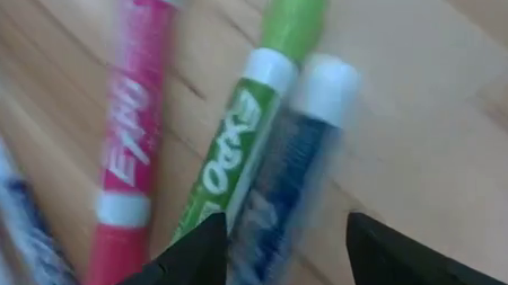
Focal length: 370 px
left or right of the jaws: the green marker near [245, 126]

left

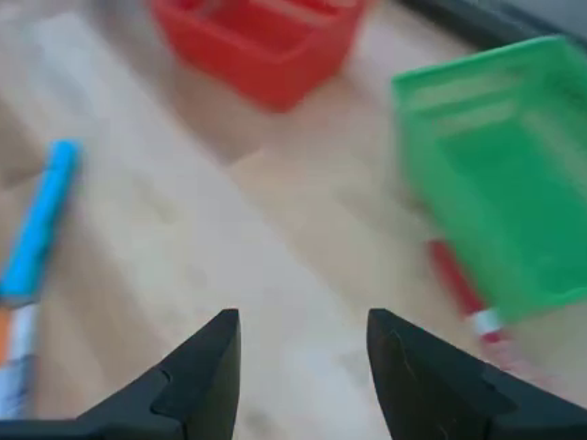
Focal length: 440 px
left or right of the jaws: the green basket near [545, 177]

right

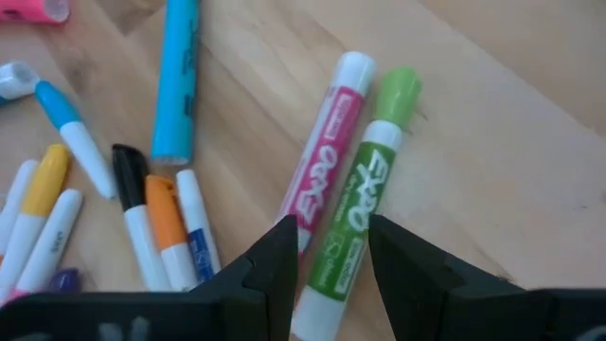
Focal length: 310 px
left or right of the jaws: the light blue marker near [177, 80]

left

